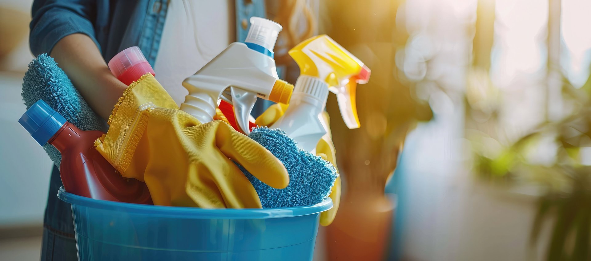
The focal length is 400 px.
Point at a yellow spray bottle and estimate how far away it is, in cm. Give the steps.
Pixel: (316, 87)
Edges: (299, 146), (339, 44)
Apparent size = sqrt((339 - 299)**2 + (146 - 44)**2) = 110 px
Real size ~ 14.4 cm
Distance from the camera = focal length * real size / apparent size = 400 * 14.4 / 110 = 52.4 cm
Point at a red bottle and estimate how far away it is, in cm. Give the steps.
Pixel: (81, 158)
Edges: (26, 111), (150, 203)
Apparent size = sqrt((150 - 26)**2 + (203 - 111)**2) = 154 px
Real size ~ 15.0 cm
Distance from the camera = focal length * real size / apparent size = 400 * 15.0 / 154 = 39.0 cm
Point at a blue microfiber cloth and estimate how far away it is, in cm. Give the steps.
Pixel: (58, 97)
Edges: (32, 62), (82, 129)
Apparent size = sqrt((82 - 32)**2 + (129 - 62)**2) = 84 px
Real size ~ 8.8 cm
Distance from the camera = focal length * real size / apparent size = 400 * 8.8 / 84 = 41.9 cm
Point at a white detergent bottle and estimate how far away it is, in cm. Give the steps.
Pixel: (238, 77)
Edges: (193, 115), (282, 28)
Apparent size = sqrt((282 - 193)**2 + (115 - 28)**2) = 124 px
Real size ~ 13.8 cm
Distance from the camera = focal length * real size / apparent size = 400 * 13.8 / 124 = 44.5 cm
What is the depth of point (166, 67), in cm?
74.4
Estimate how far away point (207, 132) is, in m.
0.363
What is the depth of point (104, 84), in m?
0.456
